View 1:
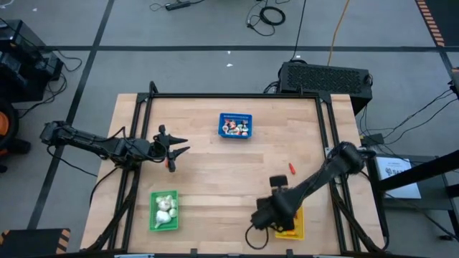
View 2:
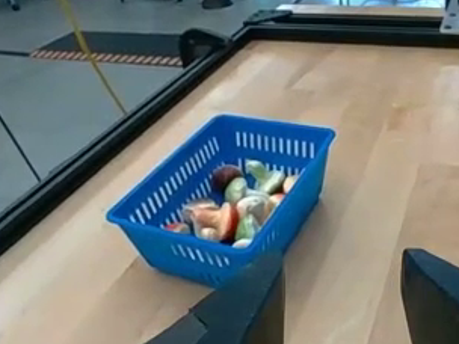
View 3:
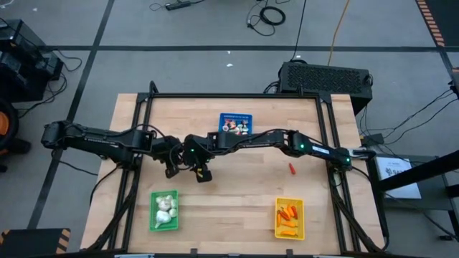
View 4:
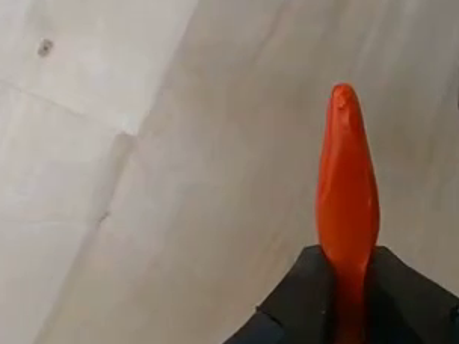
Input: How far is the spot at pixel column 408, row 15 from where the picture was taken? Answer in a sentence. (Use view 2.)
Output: The z-distance from the camera to the spot at pixel column 408, row 15 is 71.3 centimetres.
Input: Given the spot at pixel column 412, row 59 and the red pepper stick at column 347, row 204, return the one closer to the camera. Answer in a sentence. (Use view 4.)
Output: Of the spot at pixel column 412, row 59 and the red pepper stick at column 347, row 204, the camera is closer to the red pepper stick at column 347, row 204.
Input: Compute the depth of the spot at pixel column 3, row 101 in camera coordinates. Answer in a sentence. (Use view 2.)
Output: Measured from the camera, the spot at pixel column 3, row 101 is 295.0 centimetres away.
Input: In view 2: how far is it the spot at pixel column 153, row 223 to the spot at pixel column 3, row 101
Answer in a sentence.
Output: The spot at pixel column 153, row 223 and the spot at pixel column 3, row 101 sit about 287.0 centimetres from each other.
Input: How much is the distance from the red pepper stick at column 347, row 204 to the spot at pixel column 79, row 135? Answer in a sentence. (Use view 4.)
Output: distance from the red pepper stick at column 347, row 204 to the spot at pixel column 79, row 135 is roughly 10.3 centimetres
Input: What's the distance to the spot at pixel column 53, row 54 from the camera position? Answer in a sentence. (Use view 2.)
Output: Along the camera's viewing axis, the spot at pixel column 53, row 54 is 350.2 centimetres out.
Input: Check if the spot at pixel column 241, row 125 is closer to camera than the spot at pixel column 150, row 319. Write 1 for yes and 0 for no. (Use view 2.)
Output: 0
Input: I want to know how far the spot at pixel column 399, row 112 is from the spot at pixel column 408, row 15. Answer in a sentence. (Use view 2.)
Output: Taking depth into account, the spot at pixel column 399, row 112 and the spot at pixel column 408, row 15 are 27.9 centimetres apart.
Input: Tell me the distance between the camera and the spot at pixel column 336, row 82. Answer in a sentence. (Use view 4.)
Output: The spot at pixel column 336, row 82 has a depth from the camera of 17.2 centimetres.
